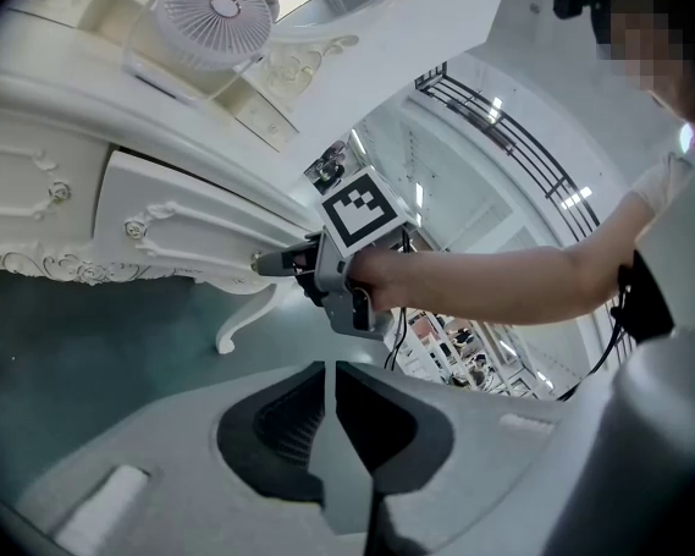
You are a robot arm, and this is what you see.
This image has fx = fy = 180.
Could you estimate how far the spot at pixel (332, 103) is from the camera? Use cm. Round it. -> 49 cm.
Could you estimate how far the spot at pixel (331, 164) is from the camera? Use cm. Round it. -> 321 cm.
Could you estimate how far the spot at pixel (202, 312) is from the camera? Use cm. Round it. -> 73 cm.
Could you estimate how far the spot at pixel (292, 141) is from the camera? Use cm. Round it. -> 43 cm.
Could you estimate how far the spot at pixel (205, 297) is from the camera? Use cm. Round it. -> 79 cm.
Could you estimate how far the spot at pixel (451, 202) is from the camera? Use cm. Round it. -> 339 cm.
